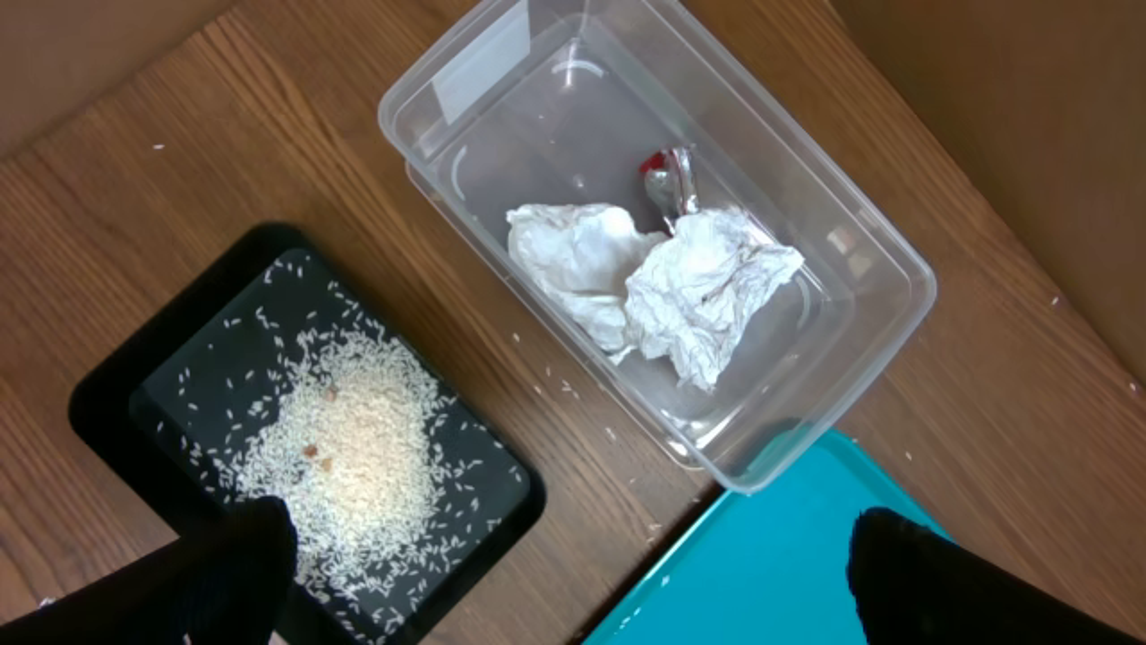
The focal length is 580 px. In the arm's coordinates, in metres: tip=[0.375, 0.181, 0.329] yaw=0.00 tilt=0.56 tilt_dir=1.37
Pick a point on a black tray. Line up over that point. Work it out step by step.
Black tray: pixel (197, 359)
Spot straight below the gripper: (518, 410)
Offset right in the picture ≈ -0.225 m
Offset up in the picture ≈ 0.034 m
Picture right, in the arm's axes = (cos(yaw), sin(yaw)) = (cos(0.00), sin(0.00)) = (1.000, 0.000)
Picture up, in the arm's axes = (-sin(yaw), cos(yaw)) = (0.000, 1.000)
Move = offset right * picture right + offset up * picture up = -0.225 * (1.000, 0.000) + 0.034 * (0.000, 1.000) = (-0.225, 0.034) m
Target = tip + move = (0.375, 0.181) + (-0.225, 0.034) = (0.150, 0.215) m
Length of the move = sqrt((-0.225)^2 + 0.034^2) = 0.228 m
Lined up to begin with (within 0.02 m)? 0.228 >= 0.02, so no
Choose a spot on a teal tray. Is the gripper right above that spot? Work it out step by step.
Teal tray: pixel (745, 584)
Spot straight below the gripper: (518, 410)
Offset right in the picture ≈ 0.170 m
Offset up in the picture ≈ -0.129 m
Picture right, in the arm's axes = (cos(yaw), sin(yaw)) = (cos(0.00), sin(0.00)) = (1.000, 0.000)
Picture up, in the arm's axes = (-sin(yaw), cos(yaw)) = (0.000, 1.000)
Move = offset right * picture right + offset up * picture up = 0.170 * (1.000, 0.000) + (-0.129) * (0.000, 1.000) = (0.170, -0.129) m
Target = tip + move = (0.375, 0.181) + (0.170, -0.129) = (0.545, 0.052) m
Length of the move = sqrt(0.170^2 + (-0.129)^2) = 0.213 m
Lined up (within 0.02 m)? 0.213 >= 0.02, so no
